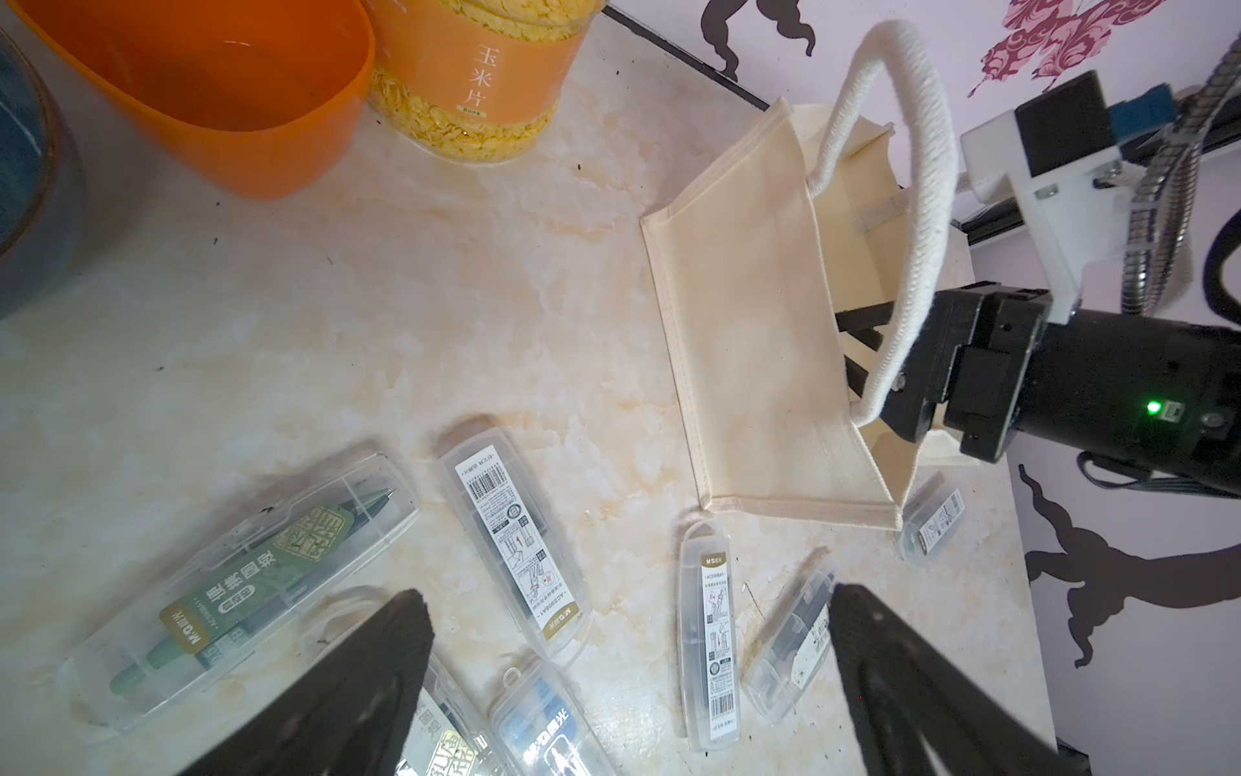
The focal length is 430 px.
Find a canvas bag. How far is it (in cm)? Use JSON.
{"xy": [760, 251], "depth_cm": 27.7}
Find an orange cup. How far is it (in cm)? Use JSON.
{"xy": [239, 79], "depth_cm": 24.5}
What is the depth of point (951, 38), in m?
0.477
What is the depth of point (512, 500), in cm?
25.7
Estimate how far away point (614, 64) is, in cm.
39.3
